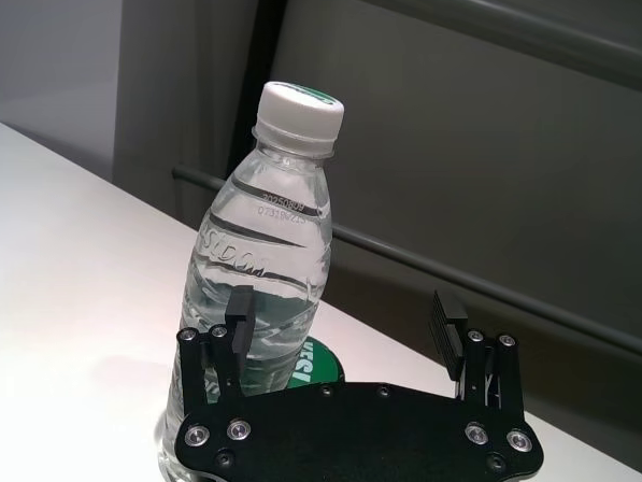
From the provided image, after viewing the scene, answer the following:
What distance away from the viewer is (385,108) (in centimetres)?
75.9

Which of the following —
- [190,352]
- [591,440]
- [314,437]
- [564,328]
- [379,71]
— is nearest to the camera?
[314,437]

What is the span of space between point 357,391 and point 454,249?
0.763m

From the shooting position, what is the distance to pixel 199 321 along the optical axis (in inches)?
6.67

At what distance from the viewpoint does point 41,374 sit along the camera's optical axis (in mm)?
265

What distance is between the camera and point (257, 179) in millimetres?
139

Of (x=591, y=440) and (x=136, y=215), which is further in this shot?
(x=591, y=440)

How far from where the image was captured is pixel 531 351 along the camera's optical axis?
87.4 cm

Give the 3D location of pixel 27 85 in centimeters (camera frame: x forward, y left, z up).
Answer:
(52.2, 36.7, 19.4)

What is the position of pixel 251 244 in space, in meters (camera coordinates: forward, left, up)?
(0.141, 0.023, -0.001)

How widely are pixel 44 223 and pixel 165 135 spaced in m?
0.267

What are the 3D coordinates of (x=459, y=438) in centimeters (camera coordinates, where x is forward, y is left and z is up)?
(10.0, -3.3, -4.7)

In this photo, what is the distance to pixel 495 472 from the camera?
0.093 m

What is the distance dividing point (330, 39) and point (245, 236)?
69.7cm

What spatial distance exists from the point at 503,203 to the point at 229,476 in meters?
0.773

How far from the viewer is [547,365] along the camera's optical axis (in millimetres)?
875

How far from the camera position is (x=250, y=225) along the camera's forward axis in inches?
5.50

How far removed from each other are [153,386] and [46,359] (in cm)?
7.2

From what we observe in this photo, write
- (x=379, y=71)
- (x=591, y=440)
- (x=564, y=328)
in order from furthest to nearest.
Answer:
1. (x=591, y=440)
2. (x=564, y=328)
3. (x=379, y=71)

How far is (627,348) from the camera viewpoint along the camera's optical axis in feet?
2.068

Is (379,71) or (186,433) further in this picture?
(379,71)

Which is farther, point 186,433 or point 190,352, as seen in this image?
point 190,352

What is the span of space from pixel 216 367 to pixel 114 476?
15.5 cm
